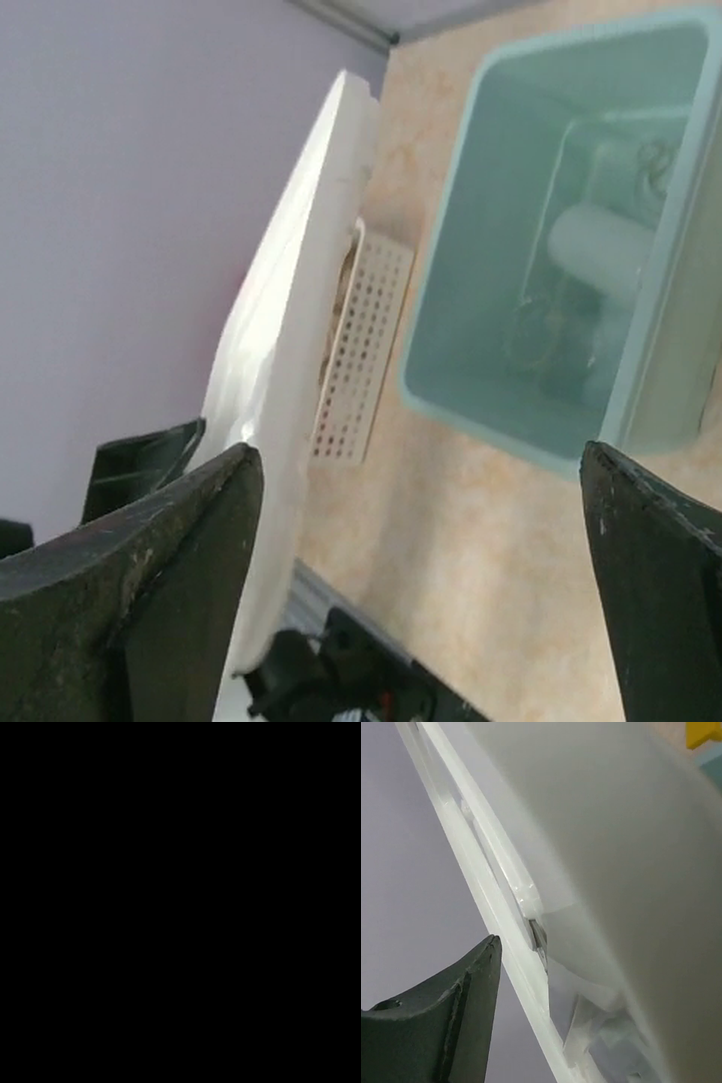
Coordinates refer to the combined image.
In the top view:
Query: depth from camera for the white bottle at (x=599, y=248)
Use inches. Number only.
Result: 19.2
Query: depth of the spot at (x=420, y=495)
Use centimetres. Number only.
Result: 70.1
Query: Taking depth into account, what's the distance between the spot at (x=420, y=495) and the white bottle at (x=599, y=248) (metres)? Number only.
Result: 0.338
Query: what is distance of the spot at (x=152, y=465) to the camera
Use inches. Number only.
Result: 16.2
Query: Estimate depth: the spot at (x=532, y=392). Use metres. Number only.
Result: 0.557
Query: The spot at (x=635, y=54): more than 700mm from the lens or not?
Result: No.
